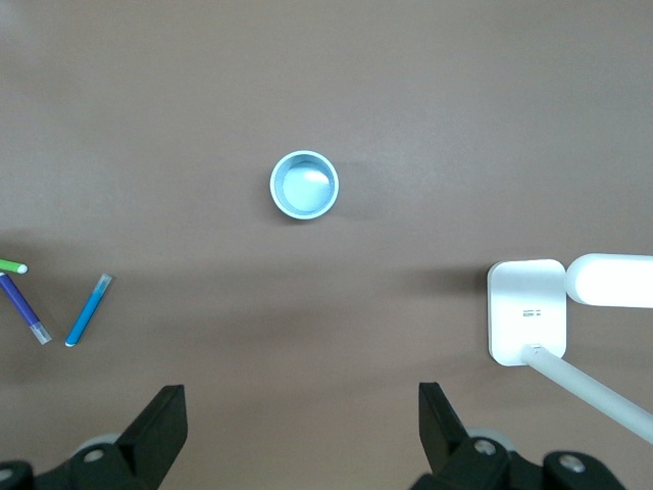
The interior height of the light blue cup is 8.5 cm.
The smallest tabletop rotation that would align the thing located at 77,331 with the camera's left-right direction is 59°.
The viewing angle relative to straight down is 5°.
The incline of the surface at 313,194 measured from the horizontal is 3°.
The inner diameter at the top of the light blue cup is 8.4 cm.
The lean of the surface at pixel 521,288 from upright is 88°.
